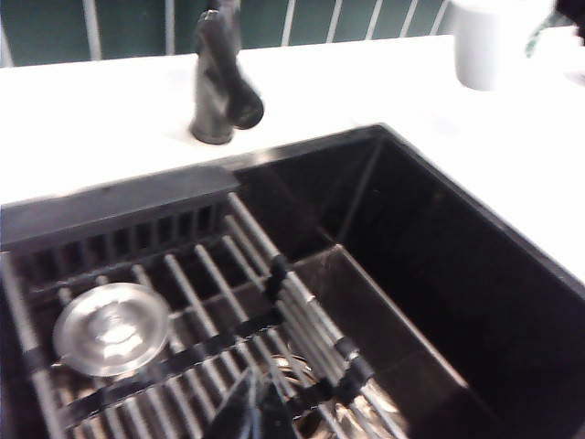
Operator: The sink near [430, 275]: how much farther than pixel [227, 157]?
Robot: Approximately 10.2 cm.
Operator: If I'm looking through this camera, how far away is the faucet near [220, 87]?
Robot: Approximately 37.2 cm.
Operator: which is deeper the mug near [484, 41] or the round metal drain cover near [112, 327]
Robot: The mug.
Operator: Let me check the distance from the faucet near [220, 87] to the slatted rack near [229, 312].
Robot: Approximately 21.1 cm.
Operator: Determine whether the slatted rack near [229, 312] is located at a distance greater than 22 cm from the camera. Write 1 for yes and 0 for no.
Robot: 1
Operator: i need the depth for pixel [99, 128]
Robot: Approximately 43.2 cm.
